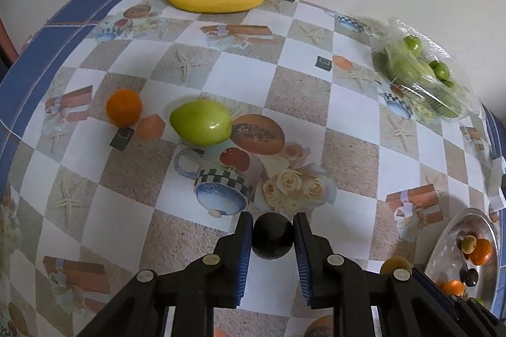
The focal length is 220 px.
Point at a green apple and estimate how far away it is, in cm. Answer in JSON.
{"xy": [200, 122], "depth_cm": 16.7}
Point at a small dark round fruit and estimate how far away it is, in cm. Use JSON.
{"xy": [271, 239], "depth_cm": 11.3}
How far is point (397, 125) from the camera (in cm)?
24.4
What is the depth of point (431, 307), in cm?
4.6
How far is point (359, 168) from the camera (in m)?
0.214
